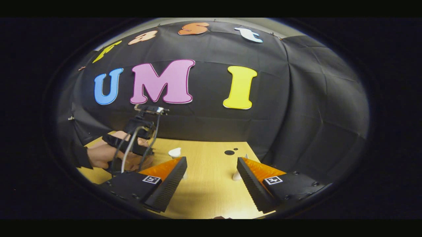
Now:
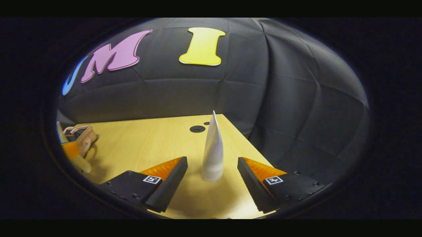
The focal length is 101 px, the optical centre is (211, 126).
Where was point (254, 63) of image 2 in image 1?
[274, 105]
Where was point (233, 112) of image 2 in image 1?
[255, 140]
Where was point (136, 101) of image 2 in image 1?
[186, 127]
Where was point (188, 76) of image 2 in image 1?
[228, 116]
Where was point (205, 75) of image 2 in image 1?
[239, 116]
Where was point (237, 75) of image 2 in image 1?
[261, 116]
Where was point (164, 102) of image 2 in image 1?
[208, 131]
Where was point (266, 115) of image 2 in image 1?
[278, 143]
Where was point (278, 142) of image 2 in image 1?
[284, 164]
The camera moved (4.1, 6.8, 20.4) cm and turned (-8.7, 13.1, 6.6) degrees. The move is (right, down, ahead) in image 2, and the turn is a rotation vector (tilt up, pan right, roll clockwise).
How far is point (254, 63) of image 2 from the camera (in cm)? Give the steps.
Match in image 1: (274, 105)
Lens distortion: too large to triangulate
Estimated depth ~ 32.8 cm
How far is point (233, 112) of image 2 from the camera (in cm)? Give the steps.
Match in image 1: (255, 140)
Lens distortion: small
Corrected for the turn = (255, 140) rotated by (8.7, -13.1, -6.6) degrees = (230, 121)
Parallax in y = 121 - 112 = 9 px, too small to triangulate
Estimated depth ~ 49.6 cm
